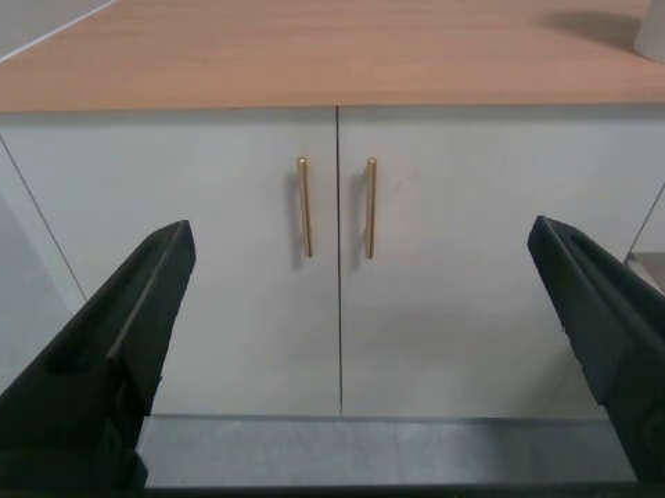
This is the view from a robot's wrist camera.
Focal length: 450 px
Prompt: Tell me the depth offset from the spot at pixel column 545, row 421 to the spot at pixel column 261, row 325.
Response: -11.3 in.

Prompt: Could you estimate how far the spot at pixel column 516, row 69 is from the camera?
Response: 21.6 in.

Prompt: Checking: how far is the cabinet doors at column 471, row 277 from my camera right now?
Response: 27.0 in.

